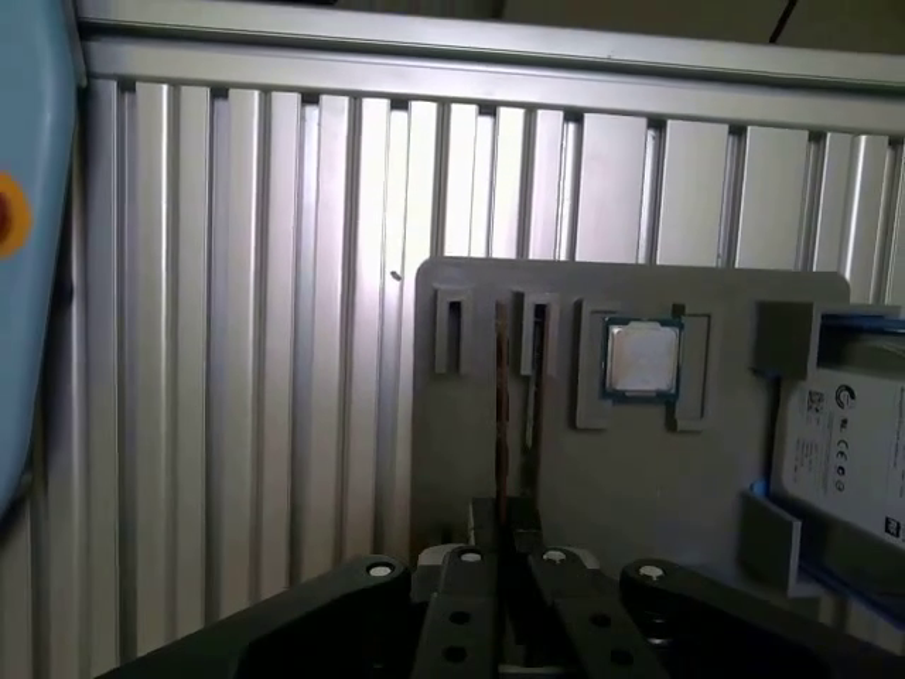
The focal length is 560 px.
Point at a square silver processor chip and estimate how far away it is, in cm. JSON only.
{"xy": [642, 347], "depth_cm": 24.7}
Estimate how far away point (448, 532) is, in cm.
26.0
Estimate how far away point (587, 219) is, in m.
0.26
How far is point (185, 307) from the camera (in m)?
0.25
